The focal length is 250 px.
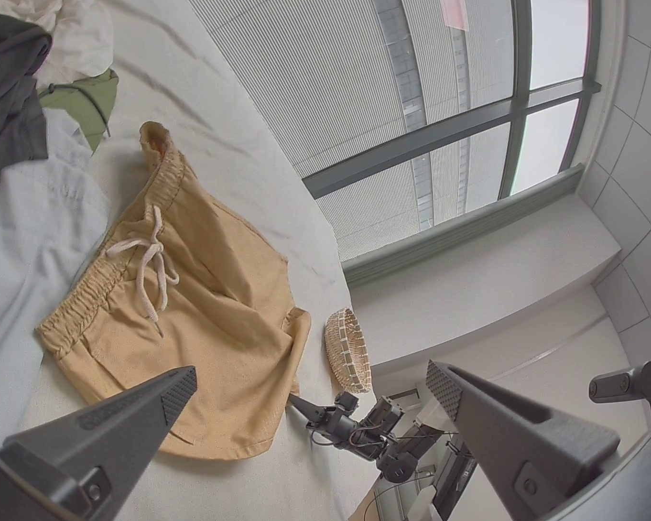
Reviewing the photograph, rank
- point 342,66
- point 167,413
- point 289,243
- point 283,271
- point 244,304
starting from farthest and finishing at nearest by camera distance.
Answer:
point 342,66
point 289,243
point 283,271
point 244,304
point 167,413

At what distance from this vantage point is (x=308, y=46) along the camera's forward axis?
2.929 ft

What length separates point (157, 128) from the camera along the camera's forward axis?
0.230 m

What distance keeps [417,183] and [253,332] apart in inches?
65.48

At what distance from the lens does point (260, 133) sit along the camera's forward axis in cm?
87.1

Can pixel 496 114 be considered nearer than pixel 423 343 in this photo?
Yes

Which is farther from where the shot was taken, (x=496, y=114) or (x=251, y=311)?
(x=496, y=114)

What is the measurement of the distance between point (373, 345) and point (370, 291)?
1.596 feet

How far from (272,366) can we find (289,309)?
0.682 ft

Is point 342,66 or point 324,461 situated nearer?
point 324,461

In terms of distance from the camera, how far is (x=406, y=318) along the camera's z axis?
2.096 m

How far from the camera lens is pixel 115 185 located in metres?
0.216

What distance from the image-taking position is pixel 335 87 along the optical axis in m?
1.091

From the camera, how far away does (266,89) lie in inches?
39.89

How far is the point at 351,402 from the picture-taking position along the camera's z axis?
439 millimetres

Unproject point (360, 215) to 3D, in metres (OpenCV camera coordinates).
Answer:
(0.258, -0.327, 1.780)

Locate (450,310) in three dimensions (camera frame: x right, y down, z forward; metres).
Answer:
(1.064, 0.432, 1.994)

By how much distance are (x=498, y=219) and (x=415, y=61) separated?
62.20 inches

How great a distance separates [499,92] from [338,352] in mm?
1853

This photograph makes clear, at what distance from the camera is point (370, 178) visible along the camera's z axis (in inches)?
60.38

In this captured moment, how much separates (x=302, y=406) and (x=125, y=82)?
0.602 meters

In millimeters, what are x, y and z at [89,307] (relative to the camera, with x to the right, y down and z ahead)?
(-190, 42, 147)

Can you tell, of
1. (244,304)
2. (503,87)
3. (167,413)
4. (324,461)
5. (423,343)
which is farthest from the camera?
(423,343)
